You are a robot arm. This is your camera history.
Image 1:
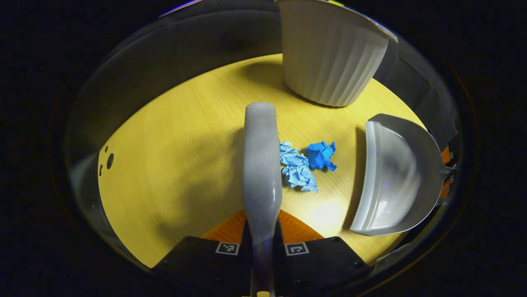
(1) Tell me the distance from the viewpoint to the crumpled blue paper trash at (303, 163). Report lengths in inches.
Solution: 6.1 inches.
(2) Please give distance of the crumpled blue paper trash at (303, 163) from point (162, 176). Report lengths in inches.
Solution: 8.2 inches.
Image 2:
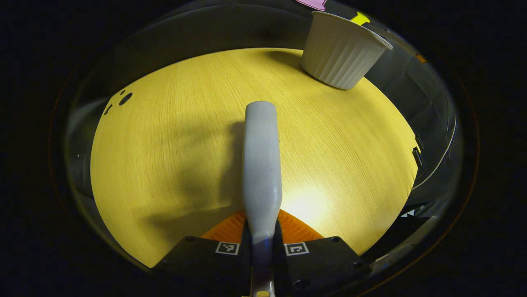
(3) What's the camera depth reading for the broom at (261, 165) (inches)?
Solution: 4.3 inches.
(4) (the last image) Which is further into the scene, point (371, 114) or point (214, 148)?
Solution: Point (371, 114).
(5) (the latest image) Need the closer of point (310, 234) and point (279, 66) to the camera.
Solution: Point (310, 234).
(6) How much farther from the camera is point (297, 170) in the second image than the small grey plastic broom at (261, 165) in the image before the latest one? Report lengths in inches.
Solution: 2.2 inches.
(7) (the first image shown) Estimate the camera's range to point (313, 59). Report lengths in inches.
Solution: 5.5 inches.
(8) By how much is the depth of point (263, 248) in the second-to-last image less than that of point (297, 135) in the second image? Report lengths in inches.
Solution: 4.0 inches.
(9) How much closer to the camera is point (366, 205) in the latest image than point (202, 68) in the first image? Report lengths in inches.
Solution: 3.7 inches.
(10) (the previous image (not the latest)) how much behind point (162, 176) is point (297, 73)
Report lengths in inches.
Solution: 1.0 inches.
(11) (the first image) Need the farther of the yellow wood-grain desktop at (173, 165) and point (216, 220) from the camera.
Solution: The yellow wood-grain desktop at (173, 165).
